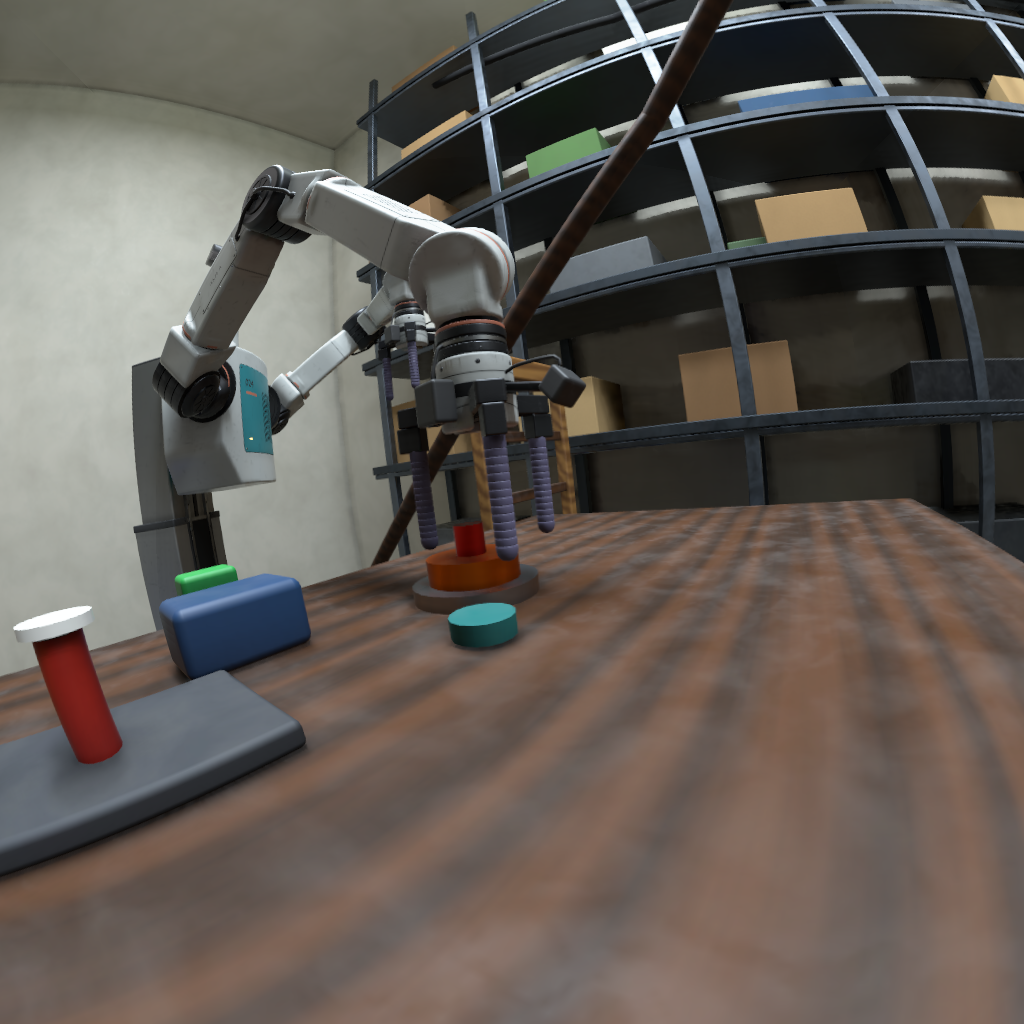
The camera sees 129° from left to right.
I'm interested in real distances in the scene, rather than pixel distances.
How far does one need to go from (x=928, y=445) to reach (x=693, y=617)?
1835 mm

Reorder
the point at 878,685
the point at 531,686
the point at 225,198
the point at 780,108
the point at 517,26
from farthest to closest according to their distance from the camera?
the point at 225,198
the point at 517,26
the point at 780,108
the point at 531,686
the point at 878,685

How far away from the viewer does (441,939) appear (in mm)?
74

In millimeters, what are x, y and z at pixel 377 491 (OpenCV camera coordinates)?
(-917, -140, 3001)

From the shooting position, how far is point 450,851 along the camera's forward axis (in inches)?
4.18

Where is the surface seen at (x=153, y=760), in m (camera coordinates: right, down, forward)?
(-0.143, 0.099, 0.121)

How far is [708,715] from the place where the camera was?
0.159 m

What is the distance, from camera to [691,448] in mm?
1827

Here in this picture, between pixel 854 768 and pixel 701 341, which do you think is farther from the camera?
pixel 701 341

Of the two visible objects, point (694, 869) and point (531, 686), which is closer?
point (694, 869)

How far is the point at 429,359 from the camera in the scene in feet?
6.868

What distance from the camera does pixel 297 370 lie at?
3.657 feet

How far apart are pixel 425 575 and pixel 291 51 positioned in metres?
3.579

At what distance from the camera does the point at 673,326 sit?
69.82 inches

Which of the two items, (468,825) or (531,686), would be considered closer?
(468,825)

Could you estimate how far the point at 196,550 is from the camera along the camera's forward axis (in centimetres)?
86.3

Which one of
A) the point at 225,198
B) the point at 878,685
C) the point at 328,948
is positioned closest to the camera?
the point at 328,948

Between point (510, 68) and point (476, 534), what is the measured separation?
2.862 metres

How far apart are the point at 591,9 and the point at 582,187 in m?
1.236

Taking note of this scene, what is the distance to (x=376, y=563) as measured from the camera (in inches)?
52.93

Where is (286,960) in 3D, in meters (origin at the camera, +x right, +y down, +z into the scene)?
(-0.055, 0.109, 0.061)

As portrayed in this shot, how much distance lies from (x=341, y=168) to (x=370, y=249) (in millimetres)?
3788

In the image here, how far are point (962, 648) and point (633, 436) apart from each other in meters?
1.390
